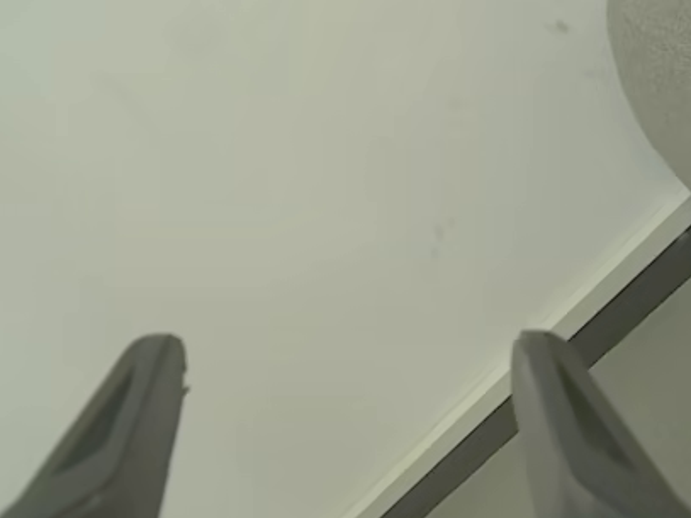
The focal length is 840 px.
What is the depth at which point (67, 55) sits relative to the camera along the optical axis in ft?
1.951

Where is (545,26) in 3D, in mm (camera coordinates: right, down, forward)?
(142, -166, 603)

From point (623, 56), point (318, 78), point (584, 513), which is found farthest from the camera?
point (318, 78)

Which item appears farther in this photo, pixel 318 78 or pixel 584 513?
pixel 318 78

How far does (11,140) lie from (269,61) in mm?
198

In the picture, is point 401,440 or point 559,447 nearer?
point 559,447

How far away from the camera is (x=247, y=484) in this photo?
0.814 metres

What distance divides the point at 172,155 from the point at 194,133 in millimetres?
25

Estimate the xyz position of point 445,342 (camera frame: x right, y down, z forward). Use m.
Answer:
(0.089, 0.074, 0.739)

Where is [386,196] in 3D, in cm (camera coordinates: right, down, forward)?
(3.1, -5.0, 66.3)

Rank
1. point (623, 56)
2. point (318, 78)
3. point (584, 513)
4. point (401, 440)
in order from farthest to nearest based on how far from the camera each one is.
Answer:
point (401, 440)
point (318, 78)
point (623, 56)
point (584, 513)

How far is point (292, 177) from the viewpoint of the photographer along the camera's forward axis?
0.651 m

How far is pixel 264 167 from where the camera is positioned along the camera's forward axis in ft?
2.119

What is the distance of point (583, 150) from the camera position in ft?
2.136

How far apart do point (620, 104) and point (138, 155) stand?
1.202ft

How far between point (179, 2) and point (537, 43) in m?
0.253

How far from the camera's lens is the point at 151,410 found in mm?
97

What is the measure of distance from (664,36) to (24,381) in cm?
59.4

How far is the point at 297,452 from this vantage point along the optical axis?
2.612 ft

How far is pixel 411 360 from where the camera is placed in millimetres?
747

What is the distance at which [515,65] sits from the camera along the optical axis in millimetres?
616

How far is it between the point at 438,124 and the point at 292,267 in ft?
0.549

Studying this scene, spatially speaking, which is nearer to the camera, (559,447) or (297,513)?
(559,447)
